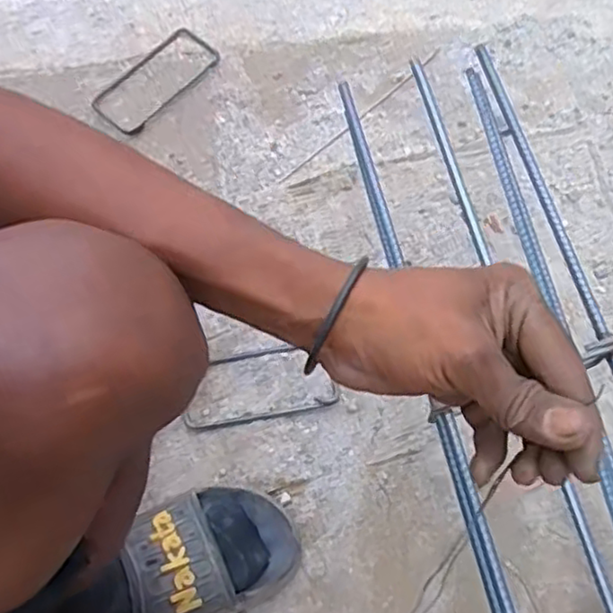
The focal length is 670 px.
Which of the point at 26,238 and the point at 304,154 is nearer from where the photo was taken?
the point at 26,238

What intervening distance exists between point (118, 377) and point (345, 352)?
9.9 centimetres

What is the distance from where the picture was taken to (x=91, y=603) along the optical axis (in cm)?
51.0

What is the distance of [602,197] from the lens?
0.722 m

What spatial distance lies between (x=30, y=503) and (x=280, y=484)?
403 millimetres

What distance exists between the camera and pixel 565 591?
1.833 feet

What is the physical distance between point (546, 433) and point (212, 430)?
1.426ft

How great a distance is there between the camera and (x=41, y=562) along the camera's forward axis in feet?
0.902

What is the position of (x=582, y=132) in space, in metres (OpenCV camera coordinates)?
(0.317, -0.199, 0.757)

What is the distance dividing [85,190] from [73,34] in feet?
2.098

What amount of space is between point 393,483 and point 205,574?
184 millimetres

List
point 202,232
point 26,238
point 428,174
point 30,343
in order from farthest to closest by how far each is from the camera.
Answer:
point 428,174 → point 202,232 → point 26,238 → point 30,343

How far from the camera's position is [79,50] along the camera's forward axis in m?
0.819

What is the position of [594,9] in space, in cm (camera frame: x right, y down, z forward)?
(35.5, -36.5, 81.5)

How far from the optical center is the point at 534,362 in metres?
0.271

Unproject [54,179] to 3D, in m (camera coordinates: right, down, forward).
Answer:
(-0.105, -0.053, 0.288)

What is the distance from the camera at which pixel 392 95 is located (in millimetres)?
781

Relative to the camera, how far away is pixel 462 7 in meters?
0.823

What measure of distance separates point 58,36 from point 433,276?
0.730 meters

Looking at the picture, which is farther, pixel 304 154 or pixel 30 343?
pixel 304 154

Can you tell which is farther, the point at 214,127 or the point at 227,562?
the point at 214,127

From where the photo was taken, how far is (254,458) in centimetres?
62.7

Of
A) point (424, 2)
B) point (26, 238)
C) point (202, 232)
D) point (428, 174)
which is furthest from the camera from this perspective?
point (424, 2)
